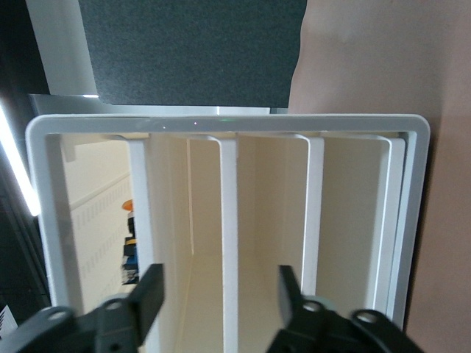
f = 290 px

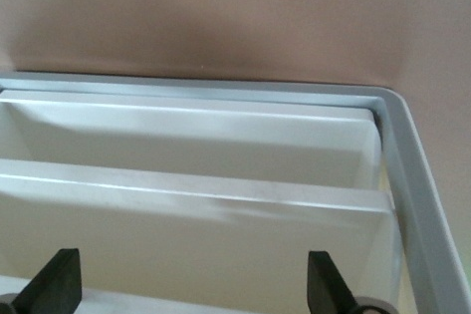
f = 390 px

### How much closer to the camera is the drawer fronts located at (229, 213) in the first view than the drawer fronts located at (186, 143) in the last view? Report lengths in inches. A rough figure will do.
2 inches

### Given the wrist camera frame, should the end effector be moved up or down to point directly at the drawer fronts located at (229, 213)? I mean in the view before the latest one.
up

